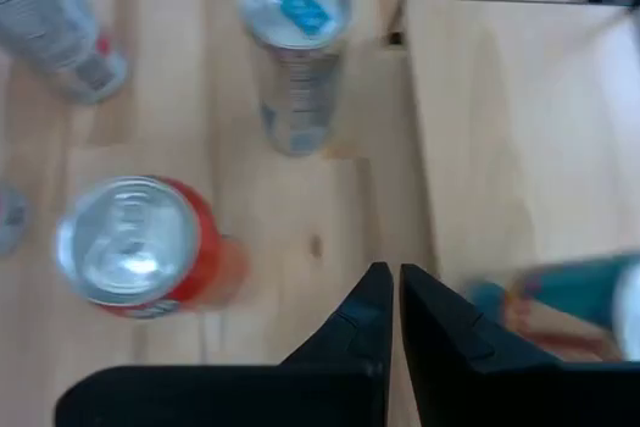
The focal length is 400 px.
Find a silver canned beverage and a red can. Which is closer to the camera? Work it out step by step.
Silver canned beverage: pixel (296, 28), depth ≈ 18.4 cm
Red can: pixel (150, 261), depth ≈ 16.3 cm
Comparison: 16.3 < 18.4
Closer: red can
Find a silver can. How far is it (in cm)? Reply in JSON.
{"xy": [4, 212], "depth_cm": 24.5}
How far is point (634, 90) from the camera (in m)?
0.315
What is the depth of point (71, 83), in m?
0.266
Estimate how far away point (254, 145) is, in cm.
30.6
